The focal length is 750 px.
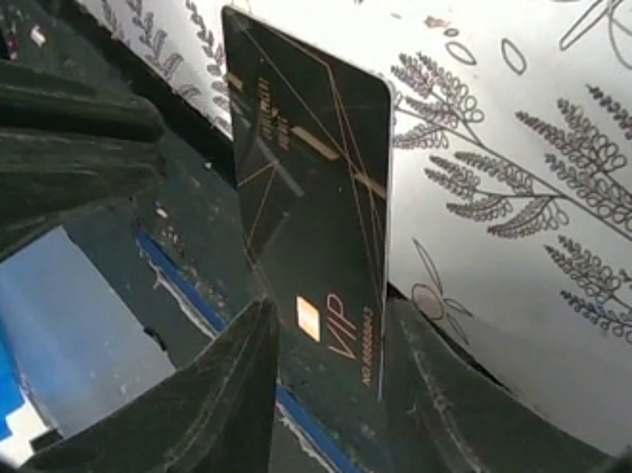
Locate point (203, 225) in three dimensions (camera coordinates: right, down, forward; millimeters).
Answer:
(-35, -4, 234)

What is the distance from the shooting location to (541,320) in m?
0.127

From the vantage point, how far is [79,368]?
1.604 feet

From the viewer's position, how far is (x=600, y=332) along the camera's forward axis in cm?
11.7

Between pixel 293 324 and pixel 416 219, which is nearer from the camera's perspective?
pixel 416 219

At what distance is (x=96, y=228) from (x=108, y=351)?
107mm

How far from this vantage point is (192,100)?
19.6 cm

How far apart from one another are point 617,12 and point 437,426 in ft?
0.182

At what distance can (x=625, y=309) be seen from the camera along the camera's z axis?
4.39 inches

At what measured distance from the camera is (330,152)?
15.6 centimetres

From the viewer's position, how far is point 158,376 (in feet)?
1.118

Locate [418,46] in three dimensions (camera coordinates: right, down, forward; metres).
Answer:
(0.017, -0.031, 0.123)

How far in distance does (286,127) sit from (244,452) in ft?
0.286

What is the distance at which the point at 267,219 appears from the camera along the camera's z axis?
0.191 metres

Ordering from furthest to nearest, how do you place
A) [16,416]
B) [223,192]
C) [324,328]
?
[16,416] → [223,192] → [324,328]

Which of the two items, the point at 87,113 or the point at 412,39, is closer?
the point at 412,39

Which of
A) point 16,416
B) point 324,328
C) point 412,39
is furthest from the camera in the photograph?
point 16,416

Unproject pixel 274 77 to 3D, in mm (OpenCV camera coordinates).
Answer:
(-9, -34, 161)

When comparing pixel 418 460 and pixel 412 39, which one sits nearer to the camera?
pixel 418 460

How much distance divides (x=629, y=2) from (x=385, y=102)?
0.169 feet

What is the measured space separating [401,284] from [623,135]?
6.5cm

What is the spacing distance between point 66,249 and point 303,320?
0.707 ft

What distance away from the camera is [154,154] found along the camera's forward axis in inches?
6.76
